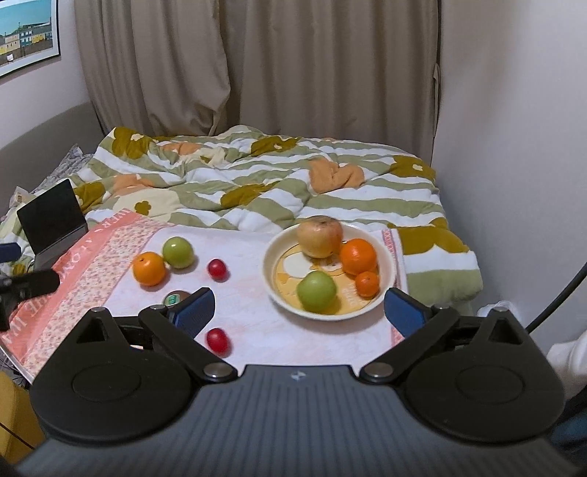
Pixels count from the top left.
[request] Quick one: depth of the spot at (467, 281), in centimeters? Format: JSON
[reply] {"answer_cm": 52.0}
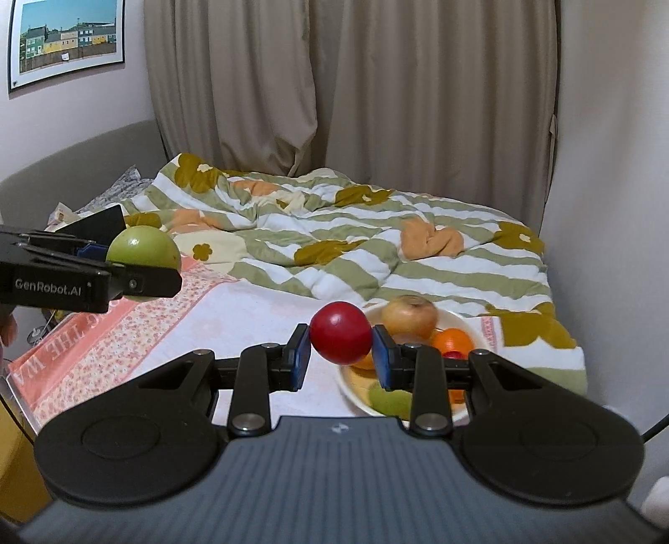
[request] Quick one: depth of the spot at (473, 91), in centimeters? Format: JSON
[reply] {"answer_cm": 112.8}
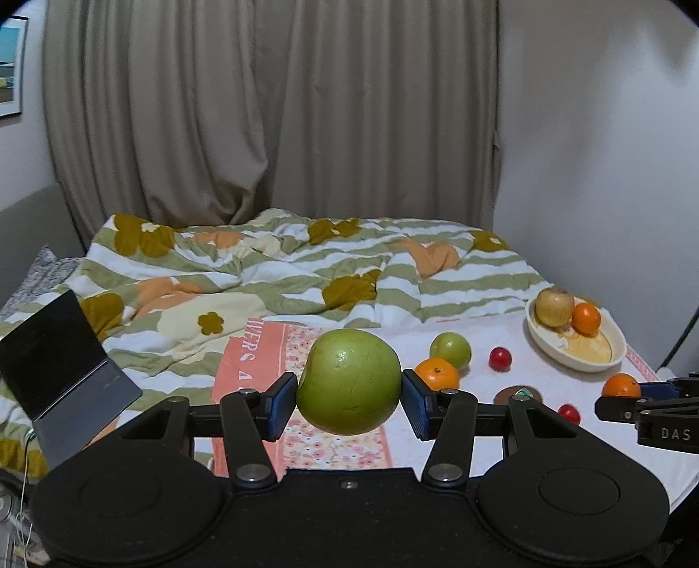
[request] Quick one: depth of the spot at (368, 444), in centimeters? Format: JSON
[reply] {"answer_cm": 32.4}
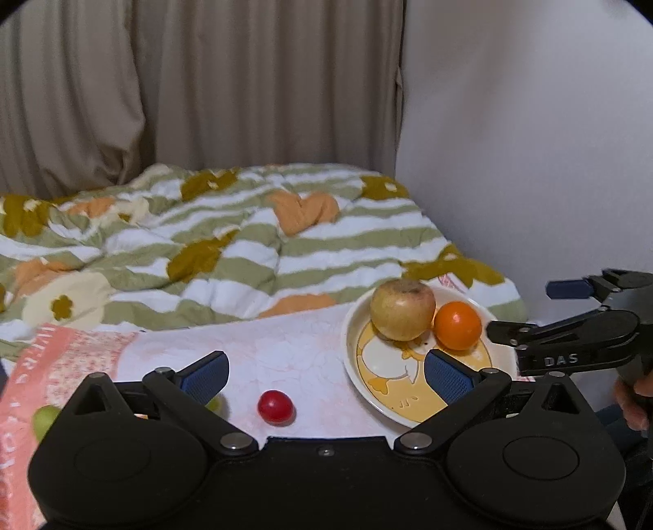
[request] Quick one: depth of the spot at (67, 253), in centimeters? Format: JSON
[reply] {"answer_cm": 64.9}
